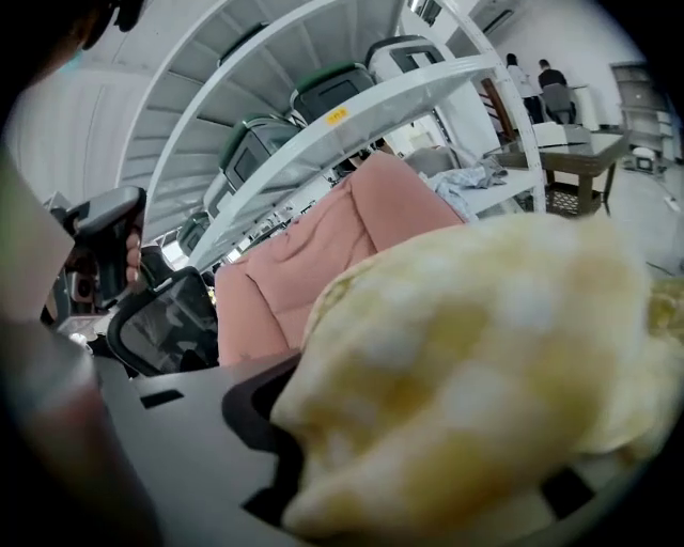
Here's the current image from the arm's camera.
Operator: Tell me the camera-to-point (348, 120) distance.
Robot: 0.332 meters.
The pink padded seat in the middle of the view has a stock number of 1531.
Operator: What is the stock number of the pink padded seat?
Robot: 1531
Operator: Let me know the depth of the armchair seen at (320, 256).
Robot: It's roughly 0.383 meters from the lens.
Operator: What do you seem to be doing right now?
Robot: Handling a checked cloth
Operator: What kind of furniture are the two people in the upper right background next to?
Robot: An office chair
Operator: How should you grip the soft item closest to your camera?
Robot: Pinch a fold firmly, then lift gently
